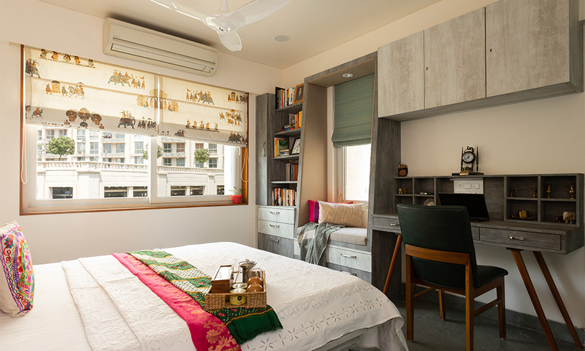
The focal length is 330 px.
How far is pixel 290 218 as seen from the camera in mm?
3918

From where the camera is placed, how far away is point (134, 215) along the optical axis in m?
3.47

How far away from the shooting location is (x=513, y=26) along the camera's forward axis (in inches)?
90.3

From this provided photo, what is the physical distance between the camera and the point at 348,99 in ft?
12.7

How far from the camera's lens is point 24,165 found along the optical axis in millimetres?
2994

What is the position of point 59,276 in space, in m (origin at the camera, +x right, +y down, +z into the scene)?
(-1.37, 0.59, 1.92)

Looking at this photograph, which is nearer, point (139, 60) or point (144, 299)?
point (144, 299)

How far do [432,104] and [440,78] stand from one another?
0.21 meters

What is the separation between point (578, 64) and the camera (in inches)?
88.3

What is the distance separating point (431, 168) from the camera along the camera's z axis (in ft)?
10.3

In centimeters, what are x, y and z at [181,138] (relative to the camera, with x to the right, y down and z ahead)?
(-132, -44, 388)

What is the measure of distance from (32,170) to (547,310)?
4523 millimetres

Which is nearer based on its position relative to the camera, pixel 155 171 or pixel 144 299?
pixel 144 299

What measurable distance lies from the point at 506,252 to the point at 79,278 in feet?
10.0

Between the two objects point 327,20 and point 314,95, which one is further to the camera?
point 314,95

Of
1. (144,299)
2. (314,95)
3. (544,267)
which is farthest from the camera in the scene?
(314,95)

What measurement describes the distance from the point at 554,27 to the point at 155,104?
361 cm

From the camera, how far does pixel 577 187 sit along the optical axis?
7.27ft

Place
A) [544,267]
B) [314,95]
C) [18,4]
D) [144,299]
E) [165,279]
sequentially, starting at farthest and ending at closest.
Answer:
[314,95] > [18,4] > [544,267] > [165,279] > [144,299]

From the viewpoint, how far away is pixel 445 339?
7.69 feet

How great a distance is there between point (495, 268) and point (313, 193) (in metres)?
2.08

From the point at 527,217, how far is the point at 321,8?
2.54 meters

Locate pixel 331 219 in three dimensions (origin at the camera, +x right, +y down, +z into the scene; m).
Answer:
(0.42, 0.48, 3.55)
